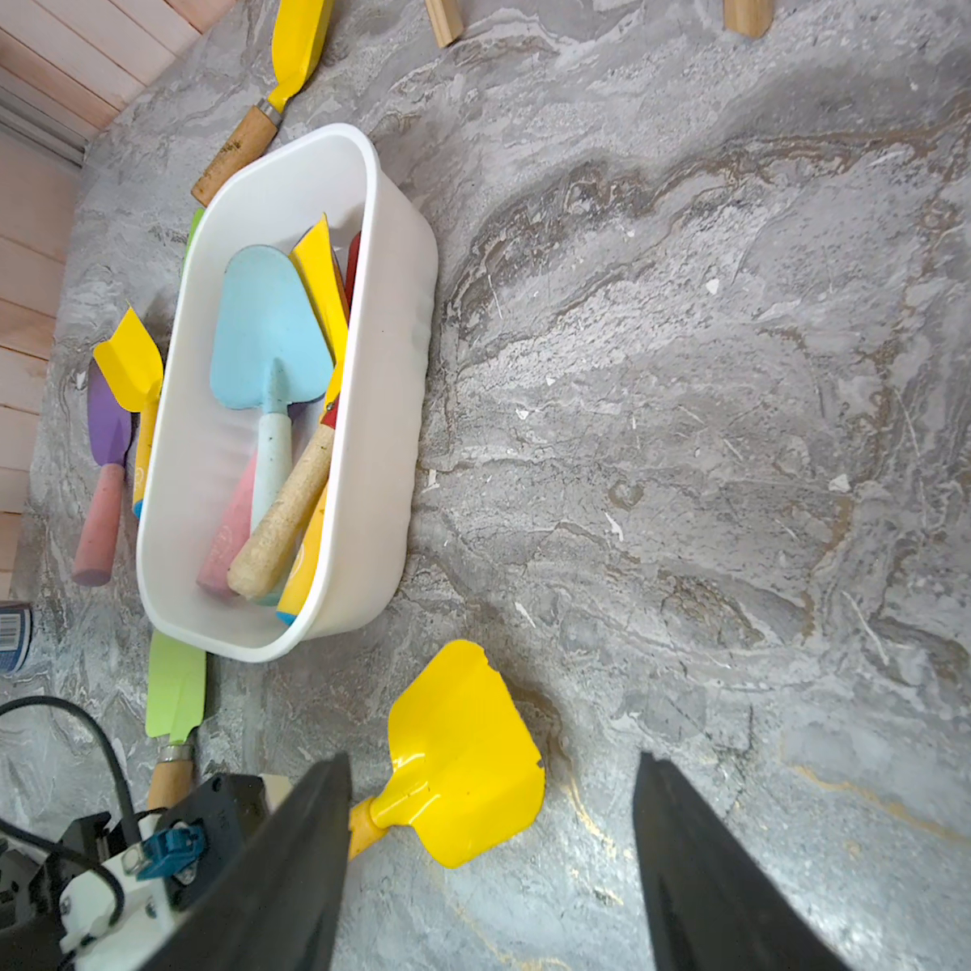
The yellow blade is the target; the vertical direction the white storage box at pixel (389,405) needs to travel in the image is down.
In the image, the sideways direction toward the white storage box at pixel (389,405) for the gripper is left.
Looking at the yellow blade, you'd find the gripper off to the right in this shot.
